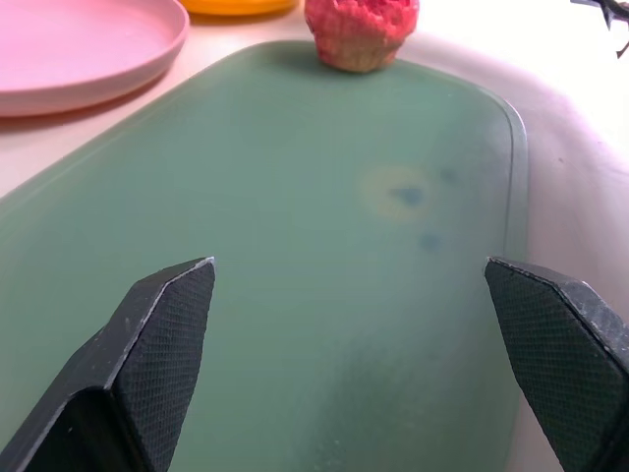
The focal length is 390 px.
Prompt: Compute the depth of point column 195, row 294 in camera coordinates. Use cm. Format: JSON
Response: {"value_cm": 8.7}

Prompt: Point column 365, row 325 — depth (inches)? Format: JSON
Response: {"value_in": 5.4}

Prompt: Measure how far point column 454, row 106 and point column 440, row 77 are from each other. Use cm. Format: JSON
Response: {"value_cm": 4.7}

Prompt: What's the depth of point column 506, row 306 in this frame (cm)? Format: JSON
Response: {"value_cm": 9.1}

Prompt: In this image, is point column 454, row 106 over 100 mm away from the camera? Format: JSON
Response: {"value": true}

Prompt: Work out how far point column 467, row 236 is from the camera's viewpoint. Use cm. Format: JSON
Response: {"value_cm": 17.4}

